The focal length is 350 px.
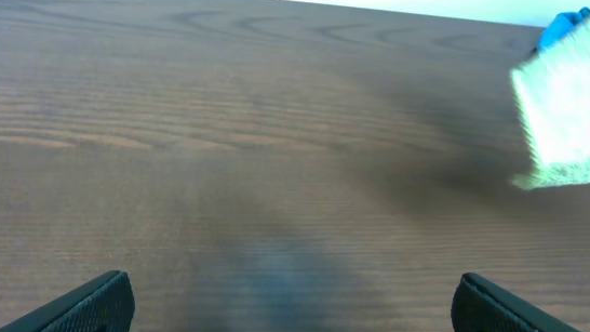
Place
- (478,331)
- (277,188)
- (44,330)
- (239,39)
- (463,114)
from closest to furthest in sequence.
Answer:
(44,330), (478,331), (277,188), (463,114), (239,39)

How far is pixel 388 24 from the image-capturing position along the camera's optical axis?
56.8 centimetres

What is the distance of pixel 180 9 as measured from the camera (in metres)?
0.490

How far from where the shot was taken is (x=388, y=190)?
1.025 ft

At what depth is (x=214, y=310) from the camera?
21.6cm

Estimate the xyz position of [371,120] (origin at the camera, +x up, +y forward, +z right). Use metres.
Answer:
(0.049, 0.381, 0.082)

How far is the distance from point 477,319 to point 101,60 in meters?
0.419

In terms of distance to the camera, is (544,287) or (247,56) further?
(247,56)

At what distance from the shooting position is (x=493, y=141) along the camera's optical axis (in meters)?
0.390

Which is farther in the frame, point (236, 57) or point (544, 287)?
point (236, 57)

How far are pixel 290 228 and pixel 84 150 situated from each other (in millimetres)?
182

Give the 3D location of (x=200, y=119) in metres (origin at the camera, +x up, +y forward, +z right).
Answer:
(0.045, 0.336, -0.091)

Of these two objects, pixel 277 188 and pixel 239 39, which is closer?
pixel 277 188

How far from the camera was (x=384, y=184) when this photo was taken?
1.041 feet

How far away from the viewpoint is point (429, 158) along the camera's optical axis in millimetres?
352

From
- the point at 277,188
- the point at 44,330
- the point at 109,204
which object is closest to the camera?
the point at 44,330

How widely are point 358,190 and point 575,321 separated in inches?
7.11

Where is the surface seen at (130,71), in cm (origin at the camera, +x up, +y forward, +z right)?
(10.1, 37.2, -17.7)

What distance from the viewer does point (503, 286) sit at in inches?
10.36

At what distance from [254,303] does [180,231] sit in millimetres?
74

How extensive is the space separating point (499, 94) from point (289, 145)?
0.318m

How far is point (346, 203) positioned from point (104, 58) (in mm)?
305

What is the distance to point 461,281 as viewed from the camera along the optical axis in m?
0.093
